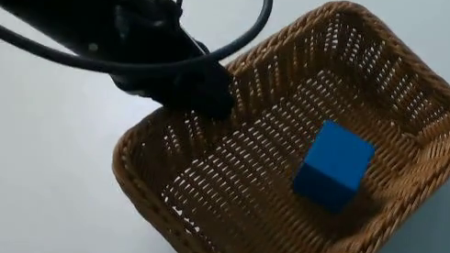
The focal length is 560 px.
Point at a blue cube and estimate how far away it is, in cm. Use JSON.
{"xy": [333, 168], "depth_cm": 47.3}
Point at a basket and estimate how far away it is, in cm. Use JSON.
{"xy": [208, 181], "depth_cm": 53.6}
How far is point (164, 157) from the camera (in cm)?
50.7
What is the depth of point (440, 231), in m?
0.521
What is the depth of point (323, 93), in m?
0.610
